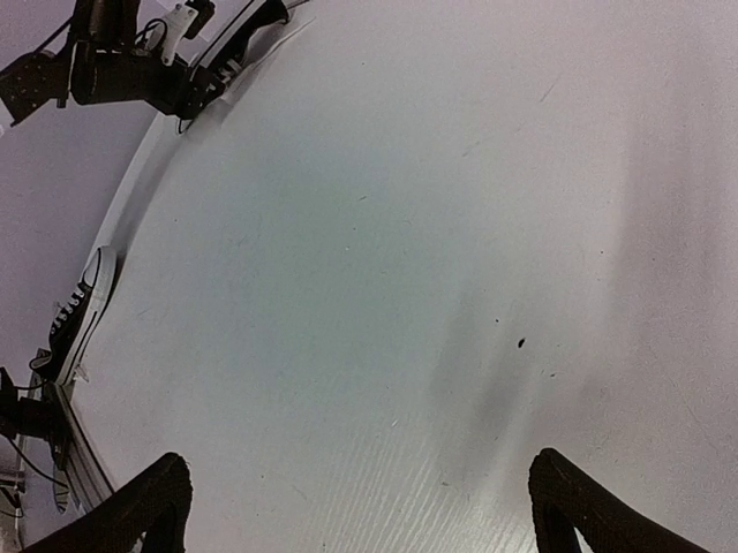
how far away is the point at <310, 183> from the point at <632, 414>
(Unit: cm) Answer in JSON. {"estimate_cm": 28.1}
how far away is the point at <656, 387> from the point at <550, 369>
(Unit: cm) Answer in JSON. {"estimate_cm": 5.5}
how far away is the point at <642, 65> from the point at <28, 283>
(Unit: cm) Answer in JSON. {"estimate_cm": 91.5}
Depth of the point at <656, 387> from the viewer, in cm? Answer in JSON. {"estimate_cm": 14.4}
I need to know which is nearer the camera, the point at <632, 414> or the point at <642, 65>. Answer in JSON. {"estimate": "point at <632, 414>"}
